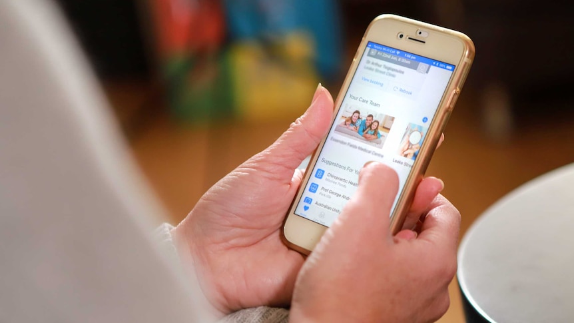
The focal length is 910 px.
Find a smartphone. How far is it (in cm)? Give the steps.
Position in the image: (383, 120)
Edges: (299, 250), (443, 28)
Span in pixels = sqrt((443 - 299)^2 + (250 - 28)^2) = 265 px
True span ≈ 14.6 cm
Distance from the camera = focal length * true span / span in pixels = 910 * 14.6 / 265 = 50.1 cm
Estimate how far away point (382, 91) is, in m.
0.507
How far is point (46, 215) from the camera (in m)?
0.288
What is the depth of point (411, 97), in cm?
49.7
